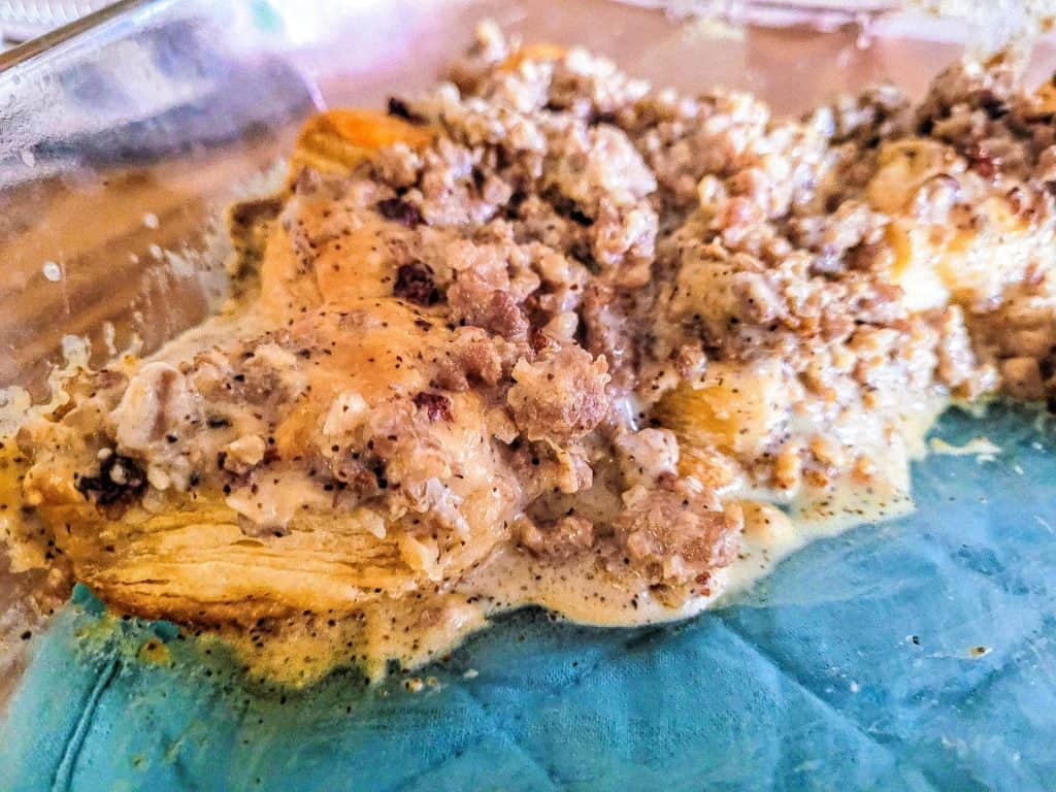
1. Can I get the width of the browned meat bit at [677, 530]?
0.018 meters.
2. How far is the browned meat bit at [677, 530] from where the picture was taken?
0.175 meters.
